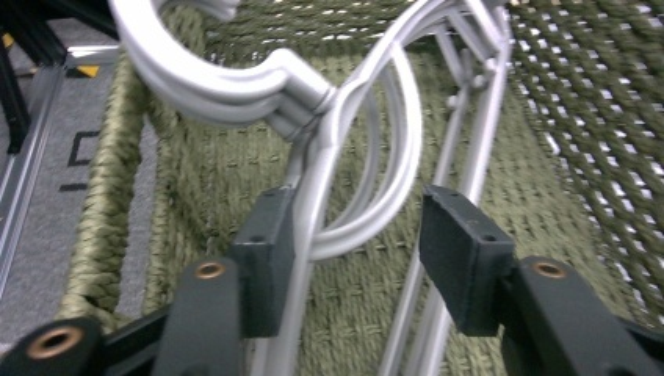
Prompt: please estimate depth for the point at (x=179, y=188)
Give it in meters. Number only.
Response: 0.17

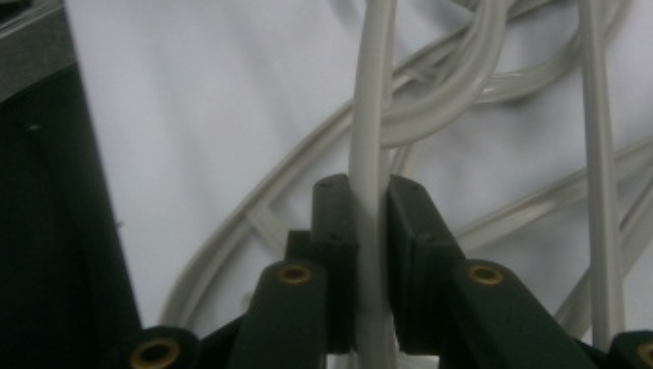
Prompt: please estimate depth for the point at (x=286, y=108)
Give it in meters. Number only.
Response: 0.22

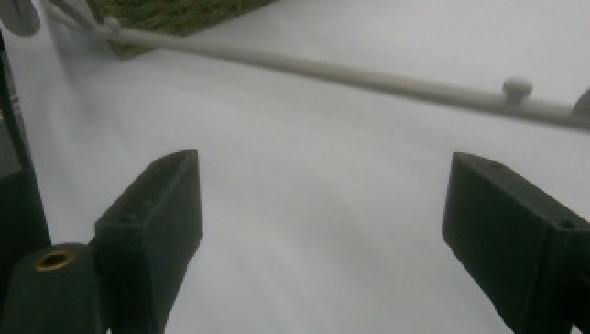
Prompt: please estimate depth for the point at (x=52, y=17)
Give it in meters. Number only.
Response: 0.37

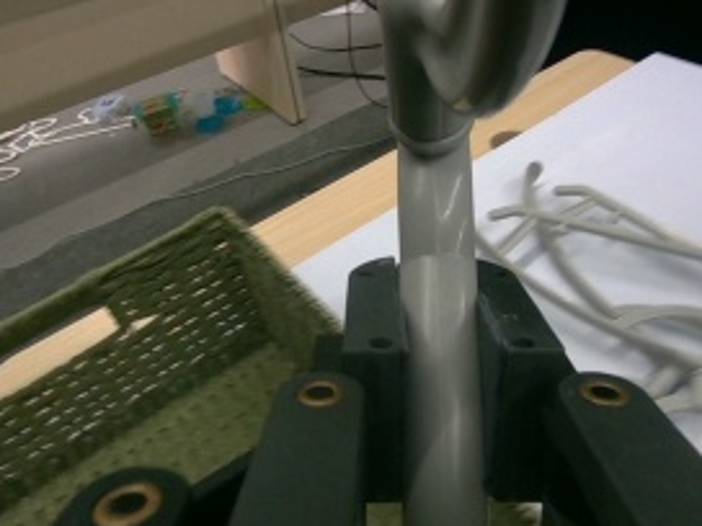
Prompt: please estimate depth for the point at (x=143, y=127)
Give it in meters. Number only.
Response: 2.12

